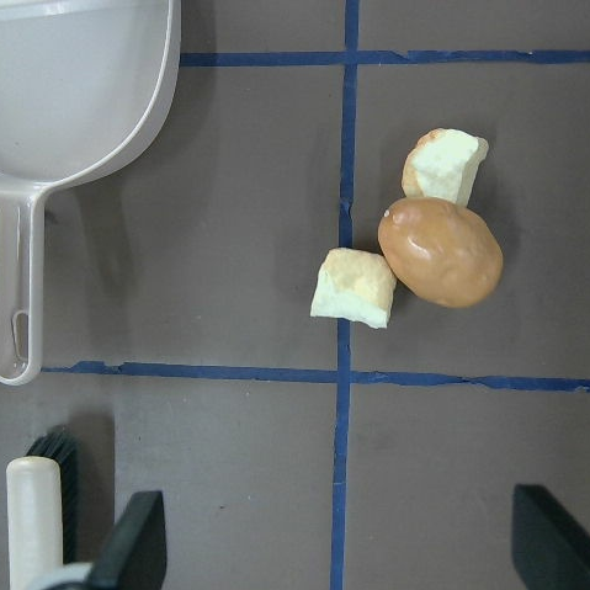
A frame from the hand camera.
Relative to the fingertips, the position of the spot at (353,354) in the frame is higher.
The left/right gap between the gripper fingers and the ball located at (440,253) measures 7.5 cm right.
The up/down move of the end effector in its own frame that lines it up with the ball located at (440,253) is 6.3 cm up.
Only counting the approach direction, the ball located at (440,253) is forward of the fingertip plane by 18.7 cm.
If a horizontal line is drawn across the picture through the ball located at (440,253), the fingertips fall below it.
